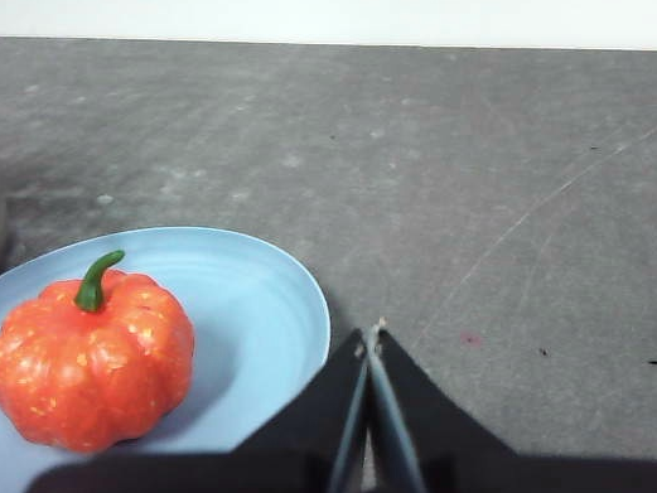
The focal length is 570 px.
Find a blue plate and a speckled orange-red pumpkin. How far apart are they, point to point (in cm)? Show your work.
Blue plate: at (254, 304), depth: about 31.9 cm
Speckled orange-red pumpkin: at (83, 377), depth: about 21.8 cm
Offset in the image plane: about 4.6 cm
Depth offset = 31.9 - 21.8 = 10.1 cm
Total distance = sqrt(offset in the image plane^2 + depth offset^2) = sqrt(4.6^2 + 10.1^2) = 11.1 cm
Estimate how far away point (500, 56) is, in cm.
69.0
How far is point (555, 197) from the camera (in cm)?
41.2
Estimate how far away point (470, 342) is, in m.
0.298
